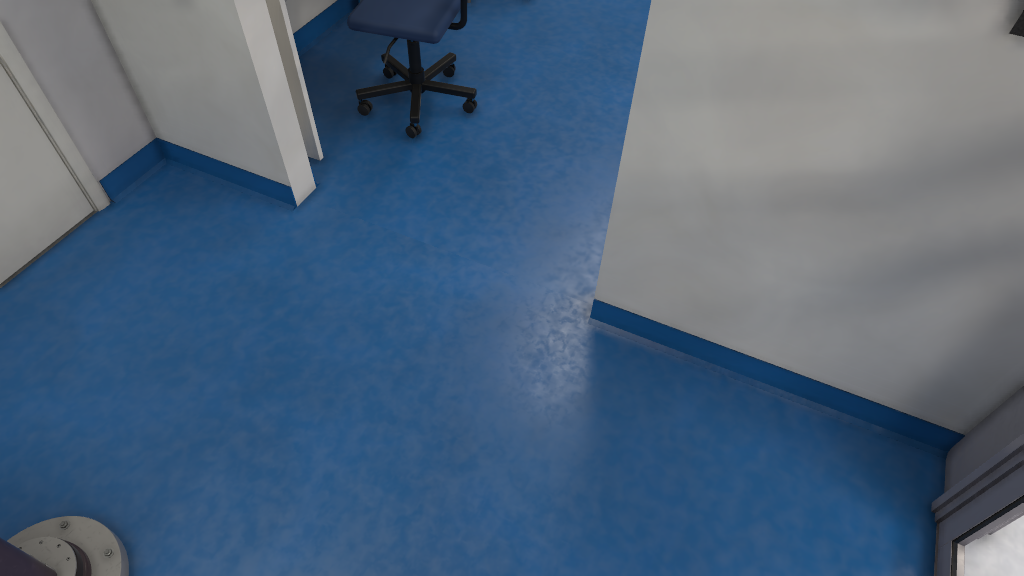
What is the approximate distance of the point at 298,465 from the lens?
73.77 inches

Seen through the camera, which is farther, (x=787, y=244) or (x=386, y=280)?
(x=386, y=280)

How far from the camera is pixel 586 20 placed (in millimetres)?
3476

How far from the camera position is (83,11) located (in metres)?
2.184

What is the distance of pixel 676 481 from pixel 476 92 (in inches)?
72.06

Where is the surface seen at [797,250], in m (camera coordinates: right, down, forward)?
(0.722, -0.095, 1.676)

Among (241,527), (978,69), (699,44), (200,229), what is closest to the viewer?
(978,69)

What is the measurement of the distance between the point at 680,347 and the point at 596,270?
0.421 m

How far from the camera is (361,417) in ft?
6.478

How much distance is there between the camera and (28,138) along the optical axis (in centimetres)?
216.9

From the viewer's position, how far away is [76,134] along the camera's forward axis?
231.1cm

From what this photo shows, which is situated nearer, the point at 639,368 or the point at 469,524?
the point at 469,524

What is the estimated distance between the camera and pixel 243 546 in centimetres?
172.9

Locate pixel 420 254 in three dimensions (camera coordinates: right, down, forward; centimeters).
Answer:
(-33.1, -12.1, 239.6)

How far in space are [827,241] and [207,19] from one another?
6.163 ft

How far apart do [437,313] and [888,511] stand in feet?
4.761

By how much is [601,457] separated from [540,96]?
5.814 ft

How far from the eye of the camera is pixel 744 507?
1.828 meters

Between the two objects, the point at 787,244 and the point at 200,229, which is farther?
the point at 200,229

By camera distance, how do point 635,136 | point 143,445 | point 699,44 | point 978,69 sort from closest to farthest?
1. point 978,69
2. point 699,44
3. point 635,136
4. point 143,445

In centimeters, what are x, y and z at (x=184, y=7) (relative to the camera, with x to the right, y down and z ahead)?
(-99.9, -85.6, 202.2)

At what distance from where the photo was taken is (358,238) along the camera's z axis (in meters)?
2.439

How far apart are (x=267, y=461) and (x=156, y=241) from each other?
3.393 ft
